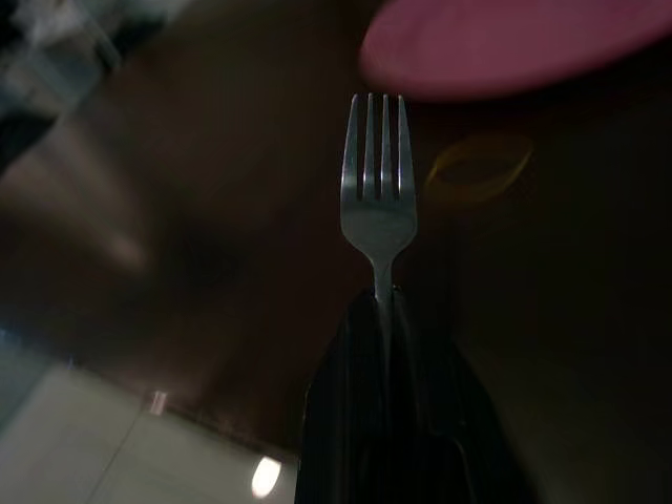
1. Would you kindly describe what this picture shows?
A dark gripper holds a silver fork above a dark brown surface, with a rounded pink object and a thin yellowish loop nearby and a pale tiled floor at the lower left.
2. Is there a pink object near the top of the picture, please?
Yes, there is a pink object with a rounded edge at the top right.
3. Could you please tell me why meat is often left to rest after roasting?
Resting lets the juices settle back into the meat, so it stays moist when it is sliced.
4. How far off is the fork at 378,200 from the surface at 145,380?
about 15.0 cm
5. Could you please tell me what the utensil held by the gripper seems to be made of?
Shiny metal
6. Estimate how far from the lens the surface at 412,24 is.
about 28.6 cm
